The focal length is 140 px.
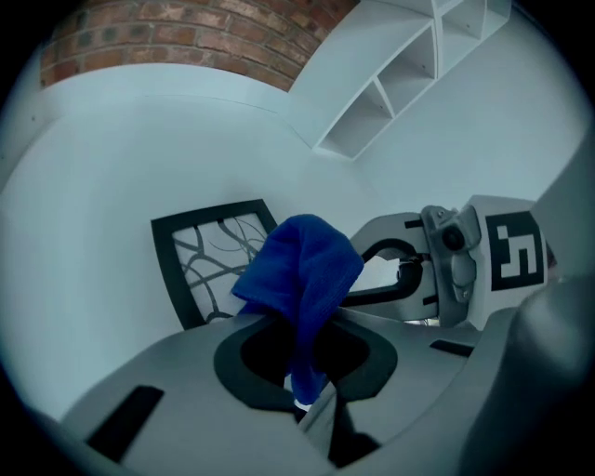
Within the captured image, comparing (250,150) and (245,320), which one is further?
(250,150)

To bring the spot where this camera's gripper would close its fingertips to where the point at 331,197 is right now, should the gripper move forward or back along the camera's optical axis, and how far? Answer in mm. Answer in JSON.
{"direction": "forward", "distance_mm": 176}

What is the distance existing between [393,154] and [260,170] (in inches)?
22.98

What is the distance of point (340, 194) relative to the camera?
31.7cm

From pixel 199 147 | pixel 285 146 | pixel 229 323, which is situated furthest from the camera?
pixel 285 146

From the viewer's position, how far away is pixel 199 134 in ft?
0.551

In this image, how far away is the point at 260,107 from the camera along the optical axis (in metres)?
0.345

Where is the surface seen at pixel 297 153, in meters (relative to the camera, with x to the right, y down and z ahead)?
(-0.002, -0.193, 0.301)

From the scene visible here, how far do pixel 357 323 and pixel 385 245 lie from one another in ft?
0.220

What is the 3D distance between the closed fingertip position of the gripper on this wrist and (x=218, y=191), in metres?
0.149

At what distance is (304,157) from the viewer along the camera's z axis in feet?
1.014

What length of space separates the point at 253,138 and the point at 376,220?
0.897ft

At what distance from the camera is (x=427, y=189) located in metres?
0.426

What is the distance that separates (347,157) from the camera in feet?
1.619

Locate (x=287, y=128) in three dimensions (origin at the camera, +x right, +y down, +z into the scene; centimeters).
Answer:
(-3.3, -31.7, 35.4)

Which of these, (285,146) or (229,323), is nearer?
(229,323)

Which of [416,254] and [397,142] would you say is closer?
[416,254]

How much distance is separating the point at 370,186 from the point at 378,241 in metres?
0.497

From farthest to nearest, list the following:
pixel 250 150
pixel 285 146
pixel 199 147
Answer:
pixel 285 146, pixel 250 150, pixel 199 147

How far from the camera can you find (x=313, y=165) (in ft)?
1.027

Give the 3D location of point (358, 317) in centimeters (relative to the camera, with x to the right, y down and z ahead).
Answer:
(3.4, 4.7, 7.1)

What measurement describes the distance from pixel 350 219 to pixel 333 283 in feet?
0.778

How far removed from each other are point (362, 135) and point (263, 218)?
1.850ft

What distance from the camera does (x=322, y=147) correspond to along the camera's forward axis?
386 millimetres

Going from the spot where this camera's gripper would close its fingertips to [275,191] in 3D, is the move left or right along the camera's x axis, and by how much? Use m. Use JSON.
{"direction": "left", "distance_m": 0.042}

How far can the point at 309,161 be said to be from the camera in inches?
12.30

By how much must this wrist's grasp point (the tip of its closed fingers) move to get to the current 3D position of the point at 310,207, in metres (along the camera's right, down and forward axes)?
(0.012, -0.100, 0.117)
